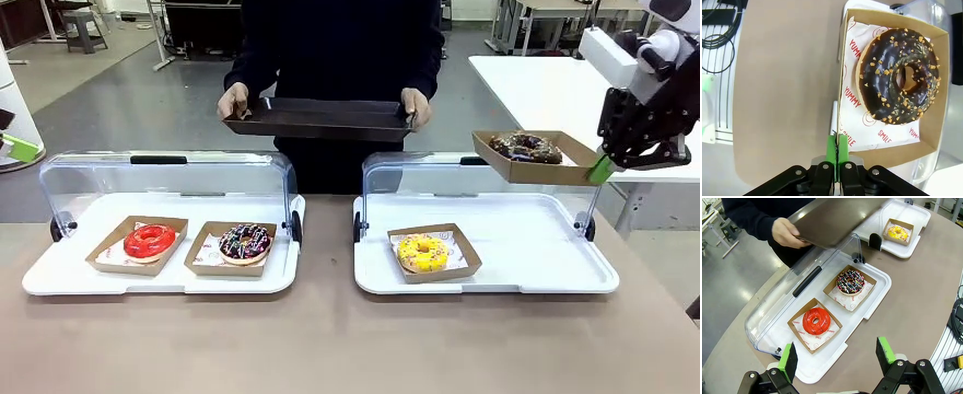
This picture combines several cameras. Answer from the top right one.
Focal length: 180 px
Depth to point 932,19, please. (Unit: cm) Maybe 30.0 centimeters.
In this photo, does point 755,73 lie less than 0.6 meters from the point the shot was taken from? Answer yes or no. Yes
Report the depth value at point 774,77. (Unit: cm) 40.8 centimeters or so.
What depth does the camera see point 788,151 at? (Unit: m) Estimated at 0.437 meters.
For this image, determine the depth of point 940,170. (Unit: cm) Depth: 61.0 centimeters.
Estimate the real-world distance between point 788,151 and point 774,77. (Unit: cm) It's about 19.4 centimeters.
